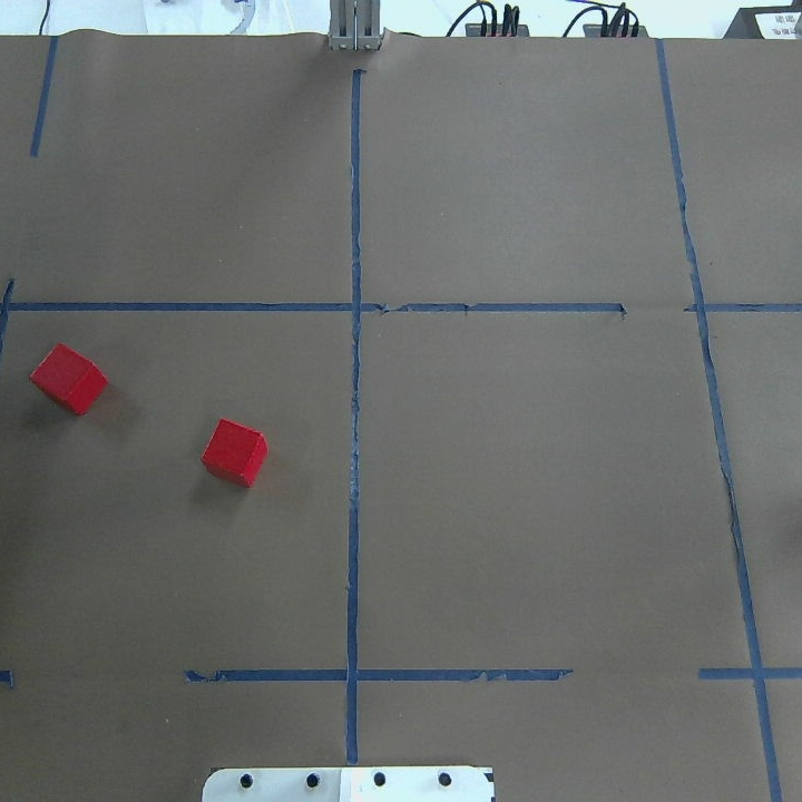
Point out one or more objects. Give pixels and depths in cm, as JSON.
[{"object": "aluminium frame post", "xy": [354, 26], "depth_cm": 99.1}]
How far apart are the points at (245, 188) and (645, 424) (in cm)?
54.7
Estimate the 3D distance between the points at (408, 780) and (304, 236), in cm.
59.6
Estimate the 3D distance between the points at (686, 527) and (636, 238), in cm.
35.0
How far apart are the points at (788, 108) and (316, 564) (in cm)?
82.7
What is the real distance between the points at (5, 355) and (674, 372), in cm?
74.9
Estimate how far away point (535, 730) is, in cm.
74.2
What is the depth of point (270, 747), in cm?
73.4
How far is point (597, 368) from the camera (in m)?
0.87
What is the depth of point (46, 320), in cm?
88.9
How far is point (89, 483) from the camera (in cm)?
82.1
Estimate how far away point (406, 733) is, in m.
0.74
